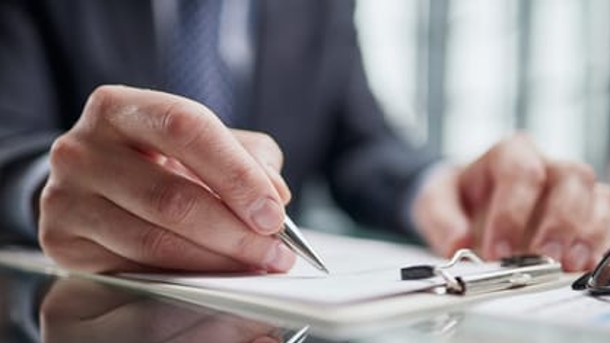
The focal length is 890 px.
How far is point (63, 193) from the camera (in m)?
0.472
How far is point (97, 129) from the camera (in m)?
0.444
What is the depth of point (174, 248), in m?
0.449
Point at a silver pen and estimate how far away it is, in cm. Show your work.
Position in the image: (299, 244)
Endpoints: (283, 222), (329, 273)
Size in the image = √((329 − 283)² + (273 − 222)²) = 69 px
True size ≈ 3.3 cm
Distance from the camera = focal length × true size ÷ size in the image = 890 × 3.3 ÷ 69 = 42.6 cm
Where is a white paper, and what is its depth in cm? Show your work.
Position in the image: (343, 279)
Endpoints: (127, 276), (495, 264)
Size in the image = √((495 − 127)² + (276 − 264)²) = 368 px
True size ≈ 17.1 cm
Distance from the camera = focal length × true size ÷ size in the image = 890 × 17.1 ÷ 368 = 41.4 cm
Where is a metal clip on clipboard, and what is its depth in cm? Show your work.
Position in the image: (489, 278)
Endpoints: (400, 276), (561, 270)
Size in the image = √((561 − 400)² + (276 − 270)²) = 161 px
True size ≈ 7.4 cm
Distance from the camera = focal length × true size ÷ size in the image = 890 × 7.4 ÷ 161 = 40.9 cm
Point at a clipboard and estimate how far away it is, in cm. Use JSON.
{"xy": [331, 295], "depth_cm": 35.7}
